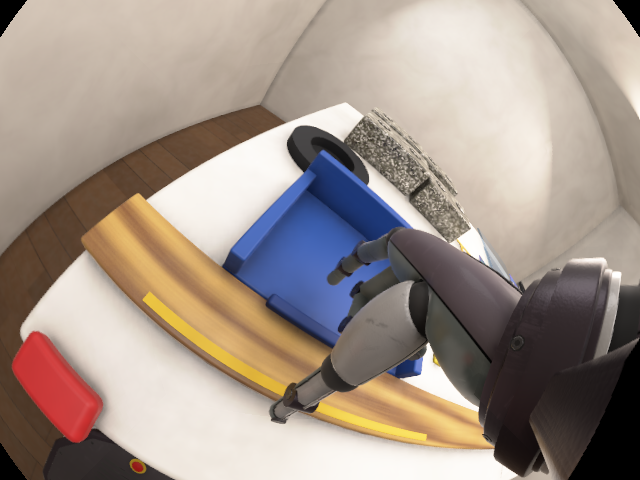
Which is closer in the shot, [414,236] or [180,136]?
[414,236]

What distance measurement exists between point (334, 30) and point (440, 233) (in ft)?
6.475

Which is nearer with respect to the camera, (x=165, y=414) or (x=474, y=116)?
(x=165, y=414)

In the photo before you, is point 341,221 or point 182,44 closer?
point 341,221

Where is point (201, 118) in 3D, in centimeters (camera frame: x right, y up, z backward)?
(-90.3, 92.6, -140.5)

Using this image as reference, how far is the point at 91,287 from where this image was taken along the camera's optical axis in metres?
0.138

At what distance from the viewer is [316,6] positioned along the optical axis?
4.006ft

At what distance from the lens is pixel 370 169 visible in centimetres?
62.9

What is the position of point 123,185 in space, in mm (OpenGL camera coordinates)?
(-1029, 285, -858)

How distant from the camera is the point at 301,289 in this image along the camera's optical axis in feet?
0.860

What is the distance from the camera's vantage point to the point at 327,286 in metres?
0.286

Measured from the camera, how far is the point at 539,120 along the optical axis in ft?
3.876

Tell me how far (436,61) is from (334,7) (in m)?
1.005

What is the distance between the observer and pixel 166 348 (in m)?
0.160

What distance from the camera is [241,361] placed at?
0.585 ft

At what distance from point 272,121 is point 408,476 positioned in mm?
2428

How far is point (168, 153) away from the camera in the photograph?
1126mm

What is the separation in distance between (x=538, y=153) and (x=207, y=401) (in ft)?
8.857

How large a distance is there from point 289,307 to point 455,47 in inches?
87.84

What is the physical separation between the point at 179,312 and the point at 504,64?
246.2 centimetres

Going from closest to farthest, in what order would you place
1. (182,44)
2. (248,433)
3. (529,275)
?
(248,433)
(182,44)
(529,275)

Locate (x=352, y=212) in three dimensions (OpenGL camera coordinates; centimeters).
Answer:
(5.3, 4.5, -36.7)

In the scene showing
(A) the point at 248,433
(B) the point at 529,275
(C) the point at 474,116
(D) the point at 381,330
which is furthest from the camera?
(B) the point at 529,275
